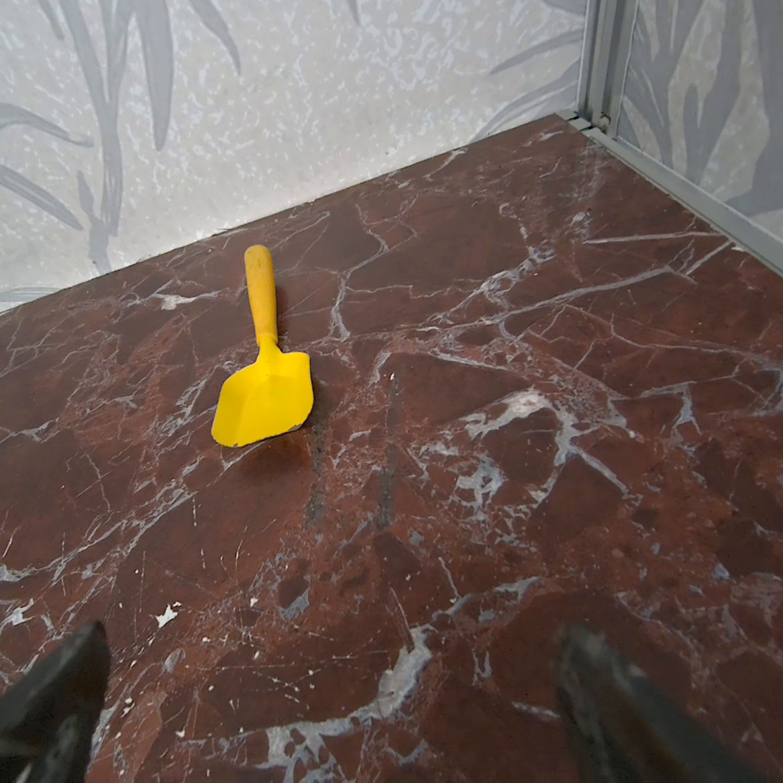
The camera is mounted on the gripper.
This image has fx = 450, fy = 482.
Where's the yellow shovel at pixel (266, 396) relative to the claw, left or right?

left

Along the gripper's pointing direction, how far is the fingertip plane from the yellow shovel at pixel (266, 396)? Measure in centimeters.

approximately 22.1 cm

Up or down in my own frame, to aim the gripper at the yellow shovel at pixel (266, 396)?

down

